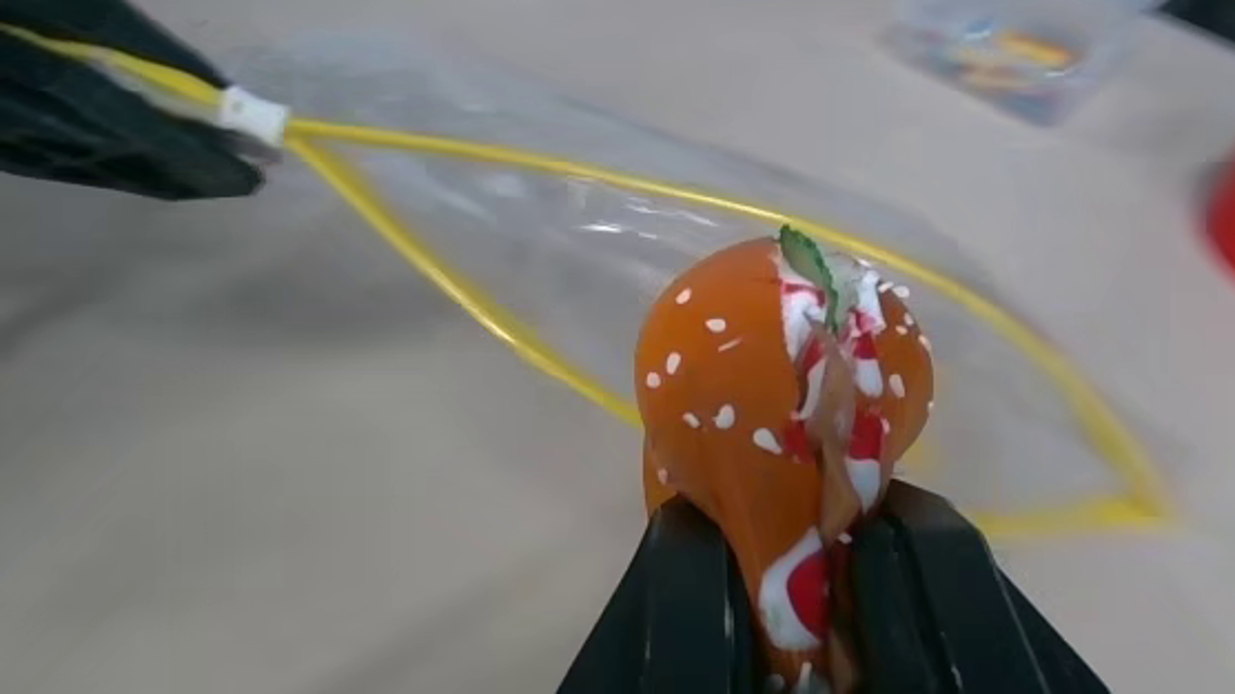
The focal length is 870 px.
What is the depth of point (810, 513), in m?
0.073
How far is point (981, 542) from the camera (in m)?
0.073
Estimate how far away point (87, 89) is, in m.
0.157
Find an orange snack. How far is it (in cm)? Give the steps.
Location: (781, 355)
Edge pixels: (645, 439), (872, 509)
Apparent span = sqrt((872 - 645)^2 + (509 - 439)^2) = 238 px
Real span: about 2.2 cm
Distance = focal length * real span / apparent span = 870 * 2.2 / 238 = 8.0 cm
